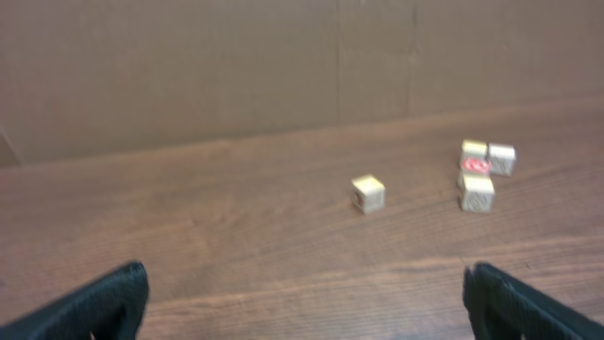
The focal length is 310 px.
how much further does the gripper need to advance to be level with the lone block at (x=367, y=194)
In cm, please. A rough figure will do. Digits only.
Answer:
25
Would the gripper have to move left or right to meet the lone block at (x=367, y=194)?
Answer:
right
